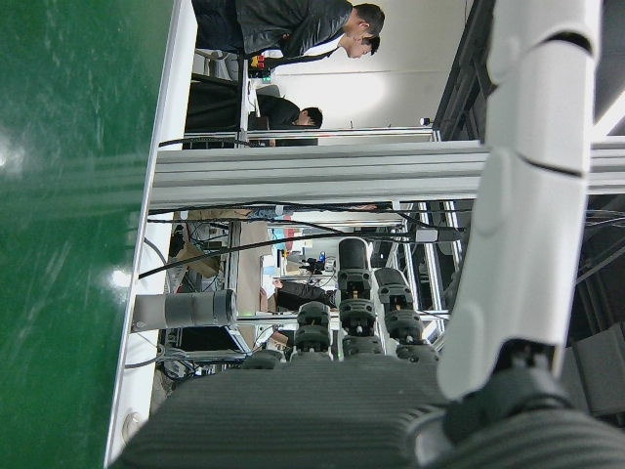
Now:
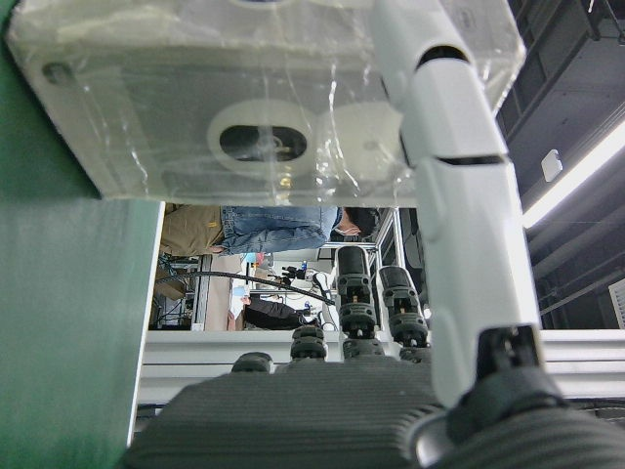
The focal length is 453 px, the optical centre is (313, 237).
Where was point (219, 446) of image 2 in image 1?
on the gripper
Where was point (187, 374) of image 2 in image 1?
[196, 177]
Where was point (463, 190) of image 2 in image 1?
moved
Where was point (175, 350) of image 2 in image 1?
[186, 161]
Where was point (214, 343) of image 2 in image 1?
[217, 156]
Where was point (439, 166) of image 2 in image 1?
moved
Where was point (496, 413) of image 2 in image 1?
on the gripper
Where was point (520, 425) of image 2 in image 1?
on the gripper
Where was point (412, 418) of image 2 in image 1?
on the gripper
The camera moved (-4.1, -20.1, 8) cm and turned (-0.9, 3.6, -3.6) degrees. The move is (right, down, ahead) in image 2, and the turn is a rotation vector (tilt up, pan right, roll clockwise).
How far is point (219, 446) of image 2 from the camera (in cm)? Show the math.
Same point in image 1: it moves with the camera, so can't triangulate
Depth by eye ≈ 8.7 cm
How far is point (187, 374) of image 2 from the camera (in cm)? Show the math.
Same point in image 1: (196, 177)
Lens distortion: small
With the camera's turn undone = (196, 177) rotated by (0.9, -3.6, 3.6) degrees = (169, 160)
Disparity in y = 160 - 374 = -214 px
Pixels from centre = 160 - 237 = -77 px
Depth = (focal length * move down - pixels from centre * move ahead) / disparity = (453 * (-20.1) - (-77) * 8) / (-214) = (-9105.3 - (-616)) / (-214) = -8489.3 / (-214) = 39.7 cm
